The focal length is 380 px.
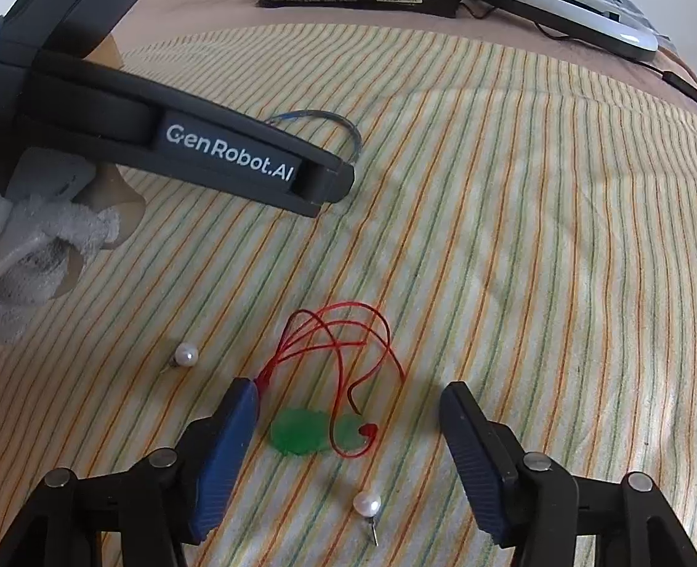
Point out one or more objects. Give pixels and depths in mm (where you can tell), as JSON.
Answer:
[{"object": "bangle", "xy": [342, 121]}, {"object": "tangled red cord", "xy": [342, 338]}, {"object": "green jade pendant", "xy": [300, 431], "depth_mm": 117}]

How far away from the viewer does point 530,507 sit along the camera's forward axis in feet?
0.20

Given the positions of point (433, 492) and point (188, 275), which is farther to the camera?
point (188, 275)

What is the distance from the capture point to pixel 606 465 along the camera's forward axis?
9.9 centimetres

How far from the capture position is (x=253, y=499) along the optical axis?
0.347 ft

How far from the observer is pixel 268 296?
5.67 inches

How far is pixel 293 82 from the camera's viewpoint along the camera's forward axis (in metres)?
0.23

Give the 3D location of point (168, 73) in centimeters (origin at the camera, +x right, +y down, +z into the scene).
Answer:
(-15.4, -18.2, 26.3)

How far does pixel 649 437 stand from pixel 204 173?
171 mm

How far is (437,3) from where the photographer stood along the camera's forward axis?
29.1 cm

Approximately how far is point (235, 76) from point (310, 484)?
264mm

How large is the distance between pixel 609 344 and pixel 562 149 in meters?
0.11

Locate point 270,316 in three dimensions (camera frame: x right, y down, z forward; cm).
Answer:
(-2.9, 1.2, 14.0)

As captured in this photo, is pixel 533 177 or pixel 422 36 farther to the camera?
pixel 422 36

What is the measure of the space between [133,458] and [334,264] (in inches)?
4.28

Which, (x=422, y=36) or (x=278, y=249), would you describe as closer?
(x=278, y=249)

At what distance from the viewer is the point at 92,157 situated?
0.207ft

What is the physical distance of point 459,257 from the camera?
147mm
